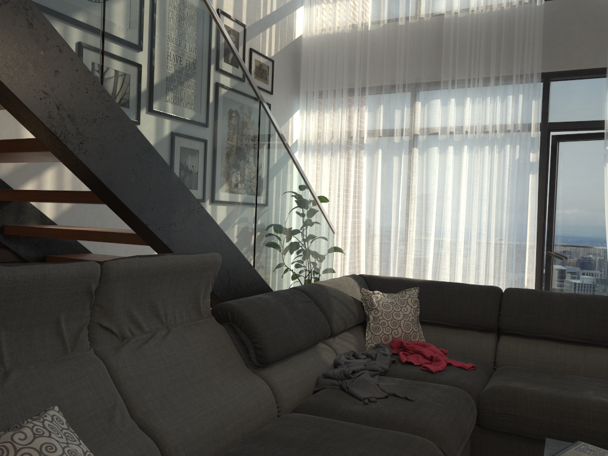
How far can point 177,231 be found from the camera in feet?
7.19

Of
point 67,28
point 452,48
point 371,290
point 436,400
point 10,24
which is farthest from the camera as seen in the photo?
point 452,48

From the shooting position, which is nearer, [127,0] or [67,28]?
[67,28]

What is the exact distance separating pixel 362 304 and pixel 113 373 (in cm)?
181

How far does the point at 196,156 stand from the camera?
2349 millimetres

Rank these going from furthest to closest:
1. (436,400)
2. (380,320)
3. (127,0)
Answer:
(380,320), (436,400), (127,0)

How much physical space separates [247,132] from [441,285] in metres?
1.57

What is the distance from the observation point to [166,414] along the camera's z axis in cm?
167

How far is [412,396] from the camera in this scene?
7.22ft

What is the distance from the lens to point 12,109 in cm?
160

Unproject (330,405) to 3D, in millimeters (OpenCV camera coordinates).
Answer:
(105, 706, 2099)

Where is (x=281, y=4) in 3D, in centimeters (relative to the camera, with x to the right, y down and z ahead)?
(-22, -221, 521)

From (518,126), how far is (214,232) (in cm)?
333

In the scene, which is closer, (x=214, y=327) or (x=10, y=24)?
(x=10, y=24)

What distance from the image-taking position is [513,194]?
4581mm

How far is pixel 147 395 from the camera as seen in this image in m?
1.69

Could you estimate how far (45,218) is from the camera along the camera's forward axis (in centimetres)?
297

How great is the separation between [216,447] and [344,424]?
0.46 m

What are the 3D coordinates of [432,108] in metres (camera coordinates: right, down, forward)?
(1.22, -1.13, 4.99)

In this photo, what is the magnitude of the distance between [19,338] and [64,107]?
73 centimetres

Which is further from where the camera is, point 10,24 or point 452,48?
point 452,48

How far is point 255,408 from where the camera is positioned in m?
1.97

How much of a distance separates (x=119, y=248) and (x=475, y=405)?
2377 millimetres
